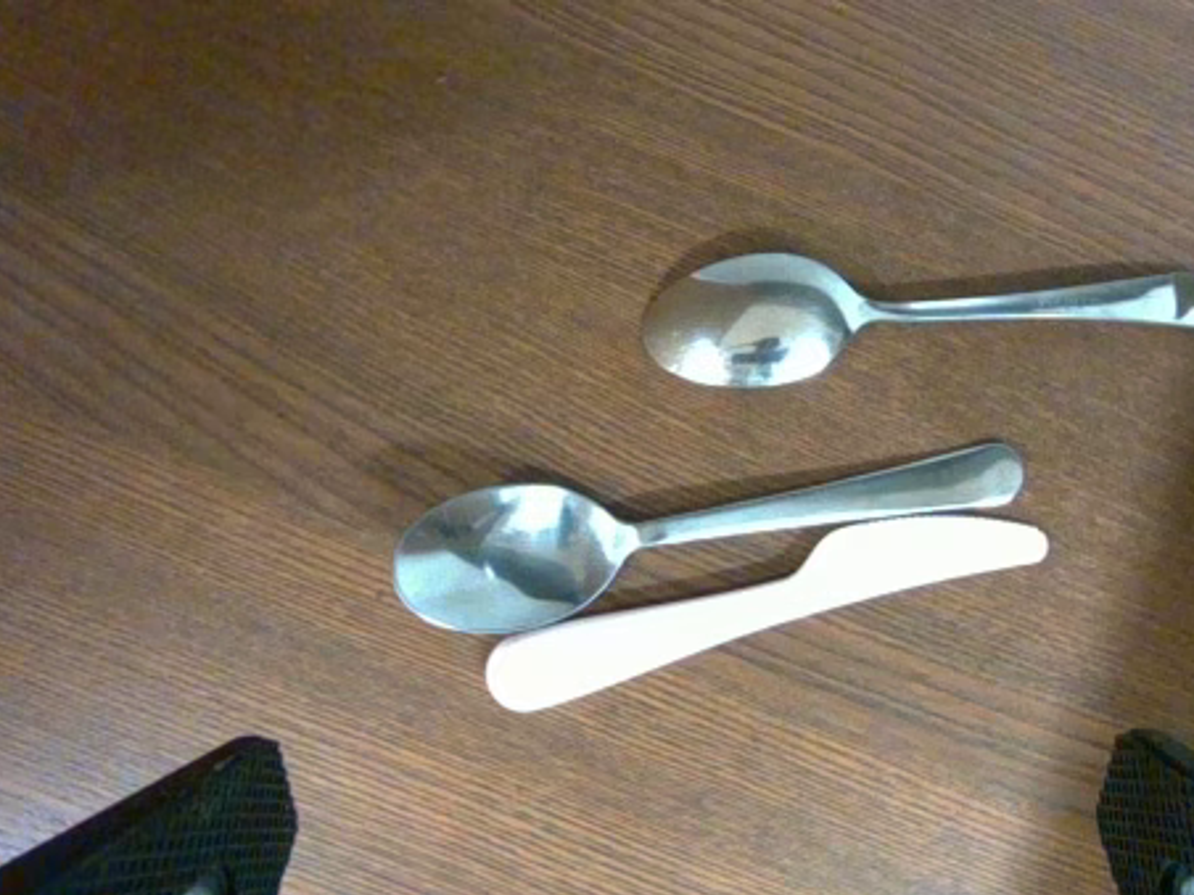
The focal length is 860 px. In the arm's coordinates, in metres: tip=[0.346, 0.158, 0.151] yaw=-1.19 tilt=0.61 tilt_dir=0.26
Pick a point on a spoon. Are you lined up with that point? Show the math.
Spoon: at (756, 320)
Where the gripper would land, going straight down: (655, 672)
Error right in the image ≈ 0.029 m
Error up in the image ≈ 0.107 m
Image right, in the arm's axes = (cos(yaw), sin(yaw)) = (cos(-1.19), sin(-1.19)) = (0.372, -0.928)
Image up, in the arm's axes = (-sin(yaw), cos(yaw)) = (0.928, 0.372)
Move = error right · image right + error up · image up = 0.029 · (0.372, -0.928) + 0.107 · (0.928, 0.372) = (0.110, 0.013) m
Target = tip + move = (0.346, 0.158) + (0.110, 0.013) = (0.456, 0.171) m
Length of the move = √(0.110² + 0.013²) = 0.111 m
Lined up (within 0.02 m)? 0.111 ≥ 0.02, so no
